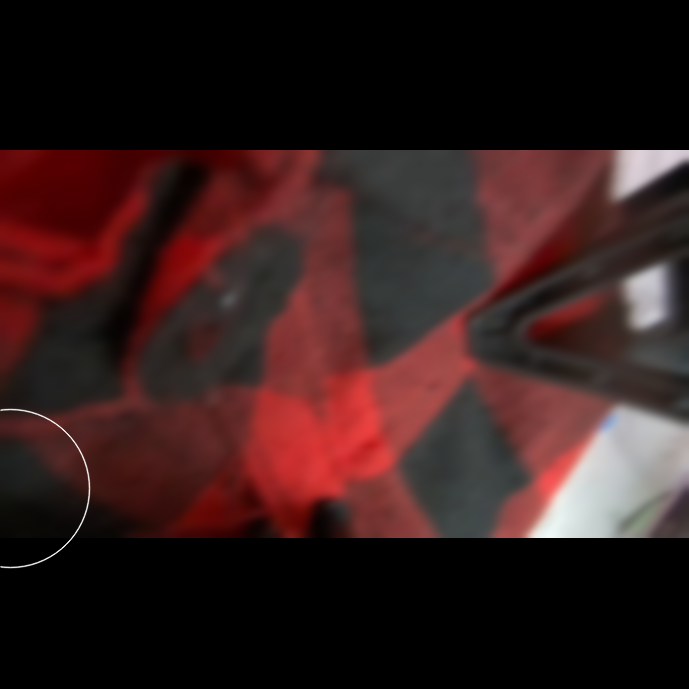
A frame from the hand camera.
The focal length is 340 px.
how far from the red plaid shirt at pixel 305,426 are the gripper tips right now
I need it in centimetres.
2.8

